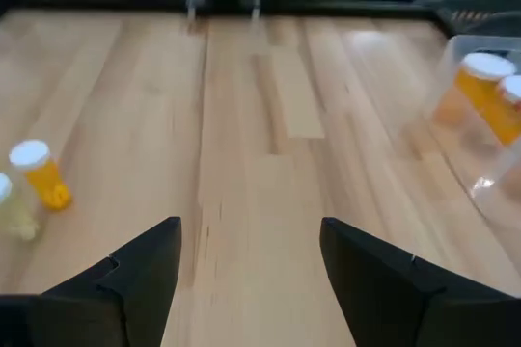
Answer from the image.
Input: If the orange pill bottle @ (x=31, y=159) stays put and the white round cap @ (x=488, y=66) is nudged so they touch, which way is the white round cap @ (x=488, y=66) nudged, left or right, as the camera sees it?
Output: left
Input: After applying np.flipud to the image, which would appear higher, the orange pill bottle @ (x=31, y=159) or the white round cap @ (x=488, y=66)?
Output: the orange pill bottle
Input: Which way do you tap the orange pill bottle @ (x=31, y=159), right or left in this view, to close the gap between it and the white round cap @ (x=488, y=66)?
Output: right
